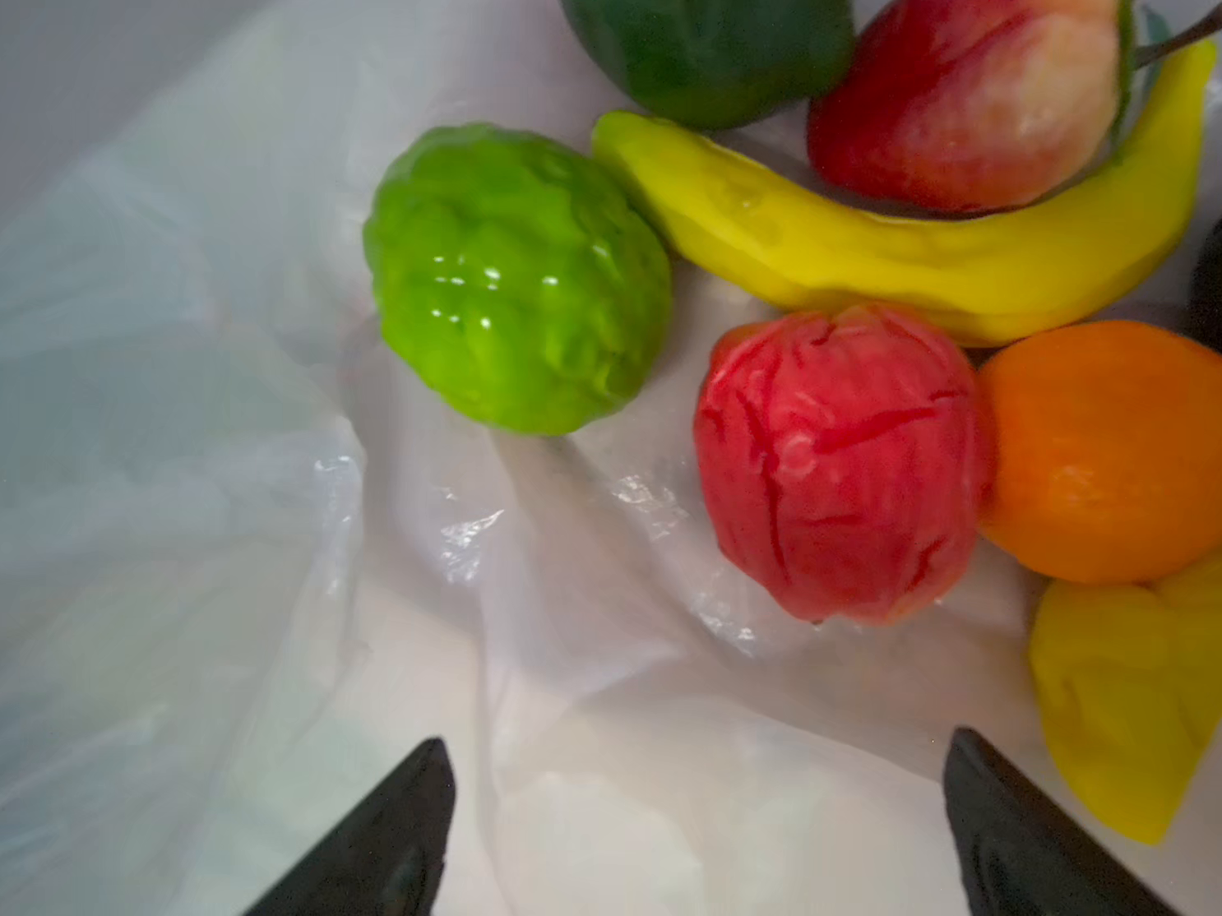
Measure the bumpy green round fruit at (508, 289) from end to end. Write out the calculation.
True size ≈ 6.2 cm
Edge pixels: (451, 404), (576, 154)
Size in pixels = √((576 − 451)² + (404 − 154)²) = 280 px
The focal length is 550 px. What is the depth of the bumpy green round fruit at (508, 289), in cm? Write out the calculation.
Distance from the camera = focal length × true size / size in pixels = 550 × 6.2 / 280 = 12.2 cm
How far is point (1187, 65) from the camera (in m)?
0.133
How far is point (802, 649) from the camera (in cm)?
17.7
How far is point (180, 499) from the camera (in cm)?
20.6
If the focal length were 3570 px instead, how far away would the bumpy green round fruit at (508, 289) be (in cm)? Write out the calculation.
Distance from the camera = focal length × true size / size in pixels = 3570 × 6.2 / 280 = 79.0 cm
